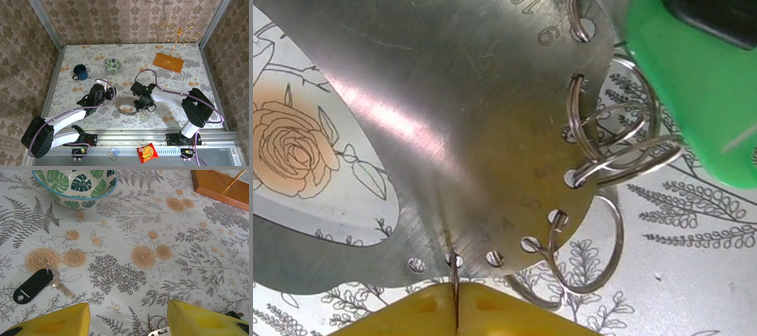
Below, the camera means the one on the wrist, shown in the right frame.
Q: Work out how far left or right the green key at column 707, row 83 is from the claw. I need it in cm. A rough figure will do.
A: 5 centimetres right.
